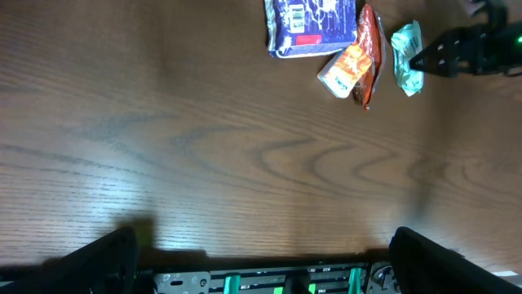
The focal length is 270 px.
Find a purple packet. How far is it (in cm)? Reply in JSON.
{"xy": [312, 24], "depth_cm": 34.7}
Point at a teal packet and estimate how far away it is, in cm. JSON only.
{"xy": [406, 41], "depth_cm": 46.0}
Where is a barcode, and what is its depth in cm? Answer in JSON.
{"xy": [298, 15], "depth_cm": 33.8}
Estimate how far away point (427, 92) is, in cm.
53.8
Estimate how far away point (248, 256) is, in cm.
41.5
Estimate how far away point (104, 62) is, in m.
0.305
